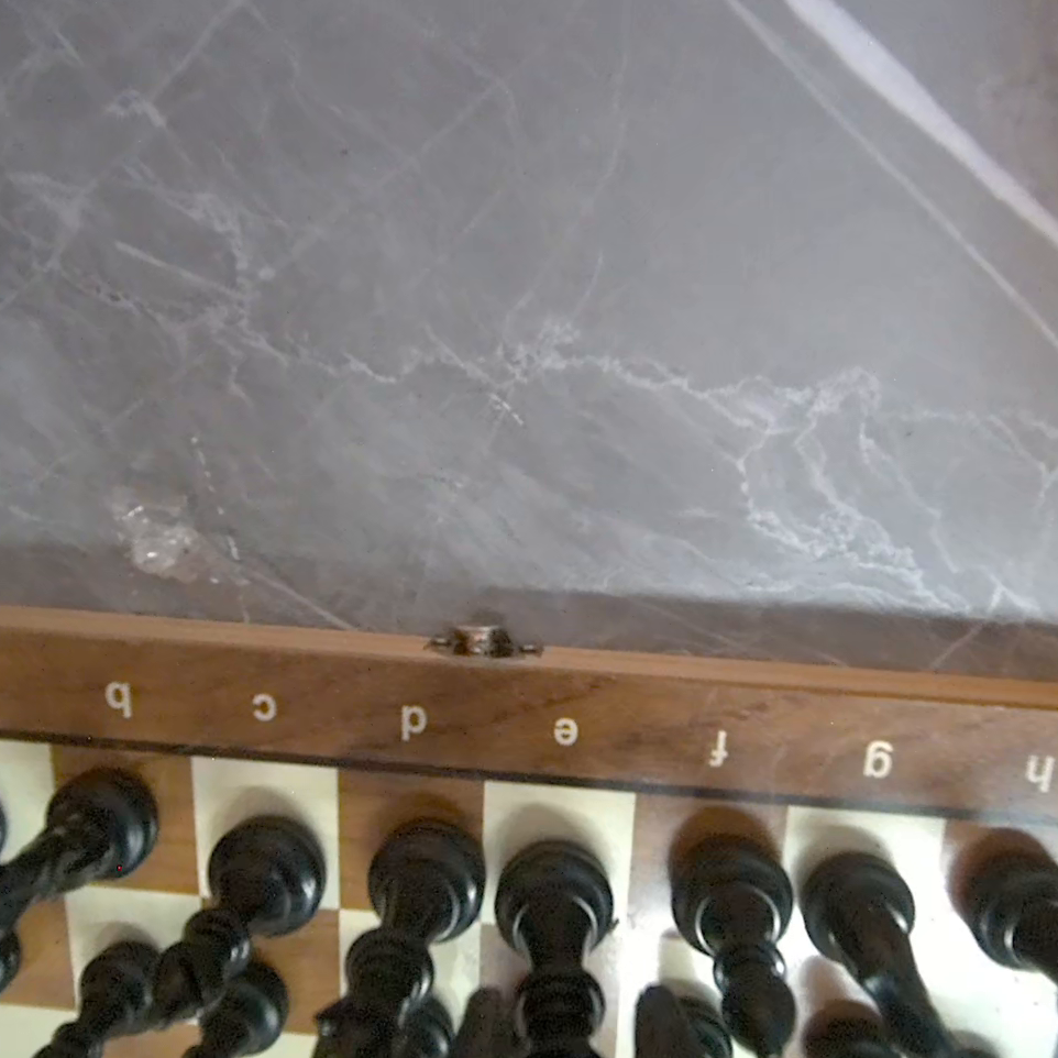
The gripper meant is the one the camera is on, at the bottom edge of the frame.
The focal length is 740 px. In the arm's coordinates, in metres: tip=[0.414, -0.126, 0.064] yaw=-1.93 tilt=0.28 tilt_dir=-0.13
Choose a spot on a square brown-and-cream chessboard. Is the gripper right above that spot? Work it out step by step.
Square brown-and-cream chessboard: at (625, 752)
Going straight down, the gripper lands at: (568, 1038)
Offset right in the image ≈ 0.007 m
Offset up in the image ≈ 0.023 m
Image right, in the arm's axes = (cos(yaw), sin(yaw)) = (cos(-1.93), sin(-1.93)) = (-0.352, -0.936)
Image up, in the arm's axes = (-sin(yaw), cos(yaw)) = (0.936, -0.352)
Move = offset right × image right + offset up × image up = 0.007 × (-0.352, -0.936) + 0.023 × (0.936, -0.352) = (0.019, -0.015) m
New position = tip + move = (0.414, -0.126) + (0.019, -0.015) = (0.433, -0.141) m
Distance to move = √(0.019² + (-0.015)²) = 0.024 m
Lined up (within 0.02 m)? 0.024 ≥ 0.02, so no
